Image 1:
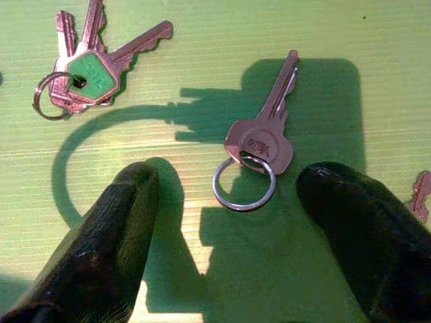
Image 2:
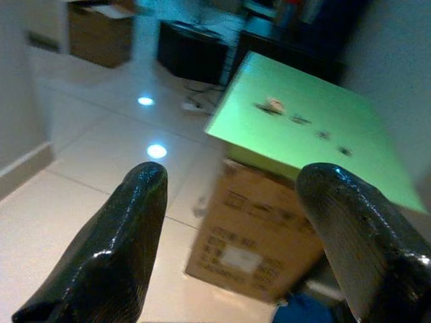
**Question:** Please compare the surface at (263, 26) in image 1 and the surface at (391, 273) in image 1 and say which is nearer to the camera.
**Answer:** the surface at (391, 273) in image 1

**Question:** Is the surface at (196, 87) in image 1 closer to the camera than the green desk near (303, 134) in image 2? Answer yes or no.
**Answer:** yes

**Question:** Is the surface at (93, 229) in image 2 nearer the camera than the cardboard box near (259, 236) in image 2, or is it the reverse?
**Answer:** the surface at (93, 229) in image 2

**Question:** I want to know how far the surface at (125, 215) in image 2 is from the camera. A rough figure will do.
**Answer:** 3 inches

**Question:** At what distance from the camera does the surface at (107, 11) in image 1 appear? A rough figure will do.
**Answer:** 4 inches

